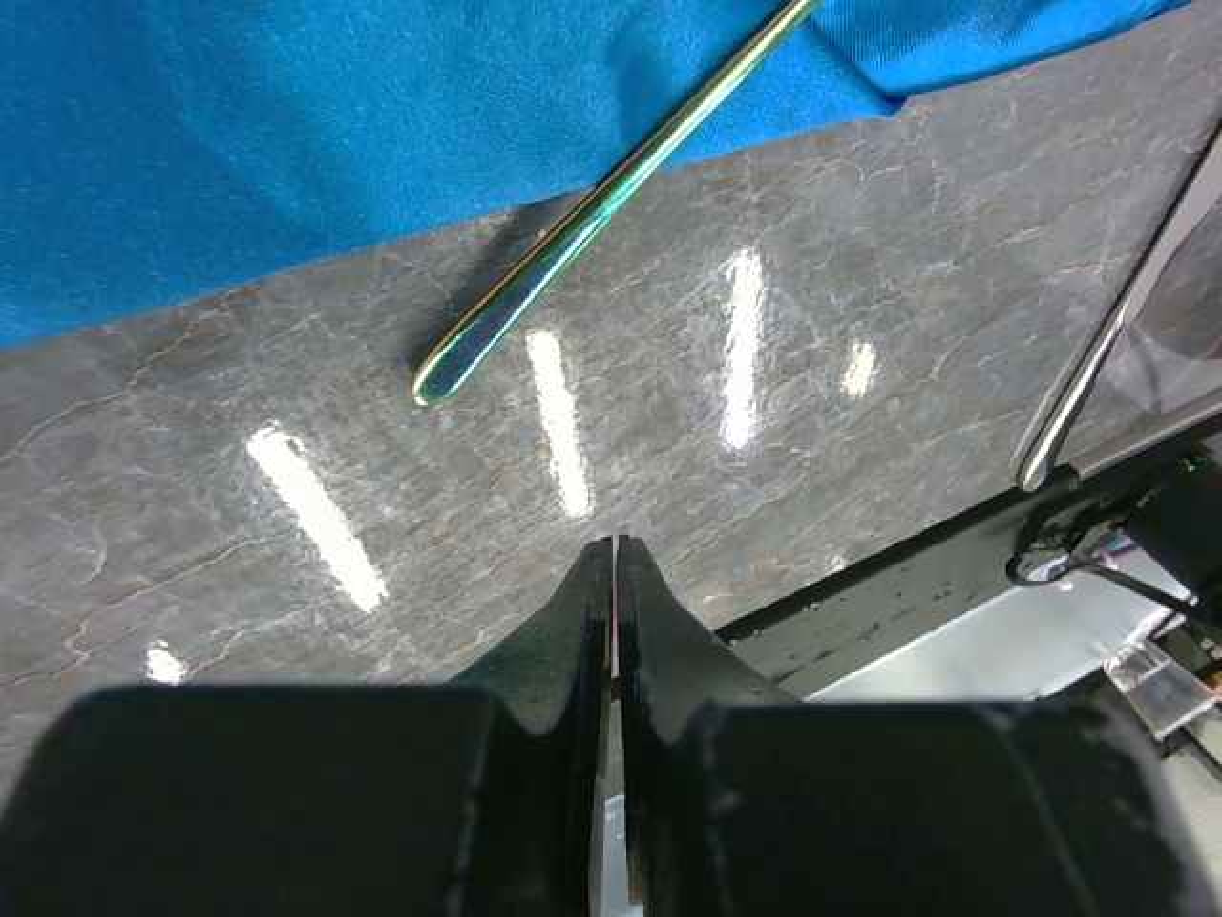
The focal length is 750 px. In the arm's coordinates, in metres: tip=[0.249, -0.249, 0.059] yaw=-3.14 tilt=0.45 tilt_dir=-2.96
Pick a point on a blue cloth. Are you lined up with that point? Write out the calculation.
Blue cloth: at (197, 148)
Where the gripper would land: (522, 398)
Error right in the image ≈ -0.046 m
Error up in the image ≈ 0.078 m
Image right, in the arm's axes = (cos(yaw), sin(yaw)) = (cos(-3.14), sin(-3.14)) = (-1.000, -0.002)
Image up, in the arm's axes = (-sin(yaw), cos(yaw)) = (0.002, -1.000)
Move = error right * image right + error up * image up = -0.046 * (-1.000, -0.002) + 0.078 * (0.002, -1.000) = (0.046, -0.078) m
Goal = tip + move = (0.249, -0.249) + (0.046, -0.078) = (0.295, -0.327) m
Distance to move = sqrt(0.046^2 + (-0.078)^2) = 0.091 m
Lined up (within 0.02 m)? 0.091 >= 0.02, so no
